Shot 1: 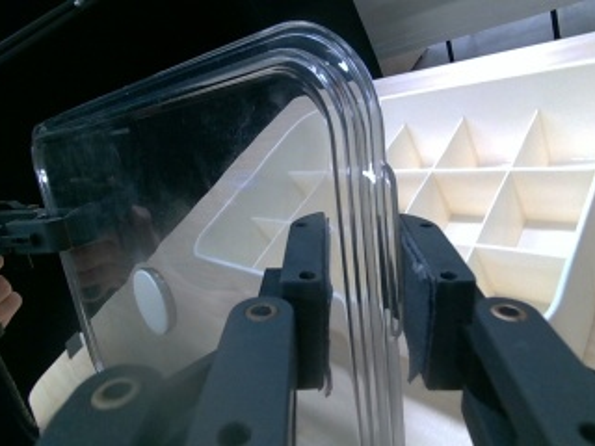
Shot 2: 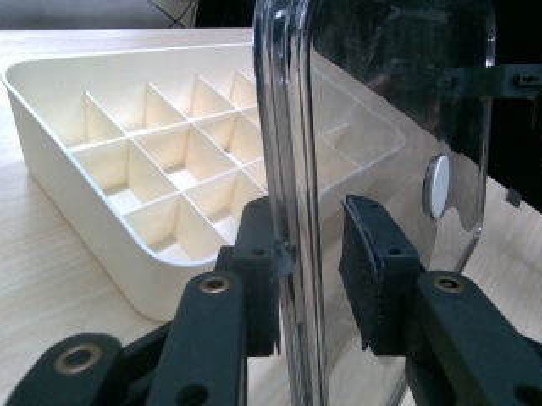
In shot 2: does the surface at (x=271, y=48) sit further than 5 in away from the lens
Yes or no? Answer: no
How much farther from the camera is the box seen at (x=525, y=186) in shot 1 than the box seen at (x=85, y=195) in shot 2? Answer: 1.7 in
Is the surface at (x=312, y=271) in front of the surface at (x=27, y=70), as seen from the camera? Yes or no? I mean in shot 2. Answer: yes
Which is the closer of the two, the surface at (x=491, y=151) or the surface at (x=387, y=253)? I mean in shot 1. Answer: the surface at (x=387, y=253)
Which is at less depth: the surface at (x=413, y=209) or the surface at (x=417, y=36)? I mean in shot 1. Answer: the surface at (x=413, y=209)
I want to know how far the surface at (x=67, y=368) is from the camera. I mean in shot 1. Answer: 20.1 in
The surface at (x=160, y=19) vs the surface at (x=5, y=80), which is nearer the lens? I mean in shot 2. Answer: the surface at (x=5, y=80)
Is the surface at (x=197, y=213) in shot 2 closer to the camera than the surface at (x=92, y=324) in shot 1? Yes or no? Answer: yes
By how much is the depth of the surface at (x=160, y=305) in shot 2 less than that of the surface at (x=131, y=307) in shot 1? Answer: 2.5 in
